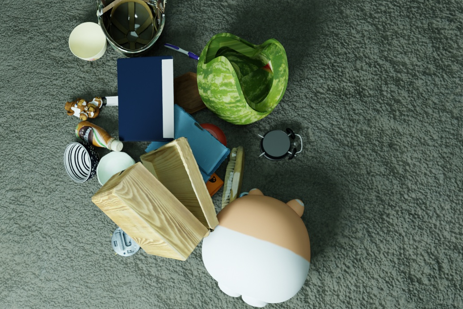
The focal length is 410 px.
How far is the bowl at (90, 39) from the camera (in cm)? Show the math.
Edges: (88, 21), (88, 61)
Actual span parallel to the image plane ≈ 12.3 cm
Span in pixels = 61 - 21 = 40 px
Depth = focal length × actual span / span in pixels = 410 × 12.3 / 40 = 126.1 cm
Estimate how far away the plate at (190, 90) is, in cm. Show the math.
Edges: (181, 75), (192, 113)
Actual span parallel to the image plane ≈ 12.1 cm
Span in pixels = √((192 - 181)² + (113 - 75)²) = 40 px
Depth = focal length × actual span / span in pixels = 410 × 12.1 / 40 = 124.0 cm
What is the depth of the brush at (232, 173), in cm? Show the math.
Edges: (237, 147), (228, 203)
Actual span parallel to the image plane ≈ 16.1 cm
Span in pixels = √((237 - 228)² + (203 - 147)²) = 57 px
Depth = focal length × actual span / span in pixels = 410 × 16.1 / 57 = 115.8 cm
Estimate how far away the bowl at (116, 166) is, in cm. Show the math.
Edges: (98, 181), (132, 158)
Actual span parallel to the image plane ≈ 12.2 cm
Span in pixels = √((132 - 98)² + (181 - 158)²) = 41 px
Depth = focal length × actual span / span in pixels = 410 × 12.2 / 41 = 122.0 cm
